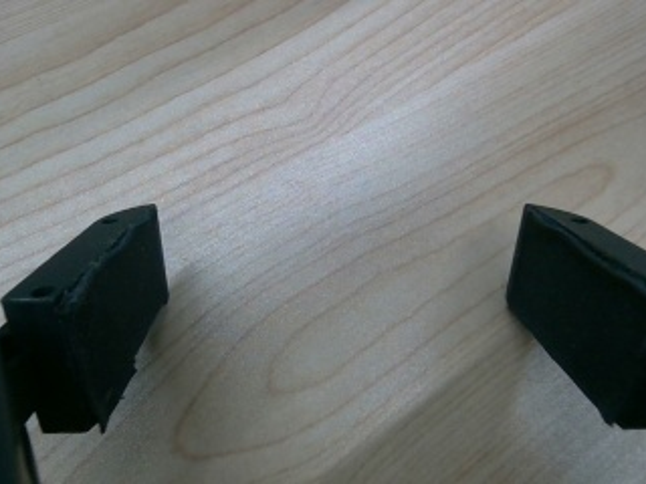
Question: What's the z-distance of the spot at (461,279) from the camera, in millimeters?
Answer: About 107 mm

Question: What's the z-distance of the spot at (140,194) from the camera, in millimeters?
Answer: About 111 mm

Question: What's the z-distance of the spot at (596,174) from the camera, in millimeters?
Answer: About 119 mm

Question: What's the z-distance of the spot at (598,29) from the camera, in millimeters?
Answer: About 141 mm

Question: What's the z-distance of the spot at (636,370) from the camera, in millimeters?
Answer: About 66 mm

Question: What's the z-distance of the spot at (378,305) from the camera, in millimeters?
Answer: About 103 mm

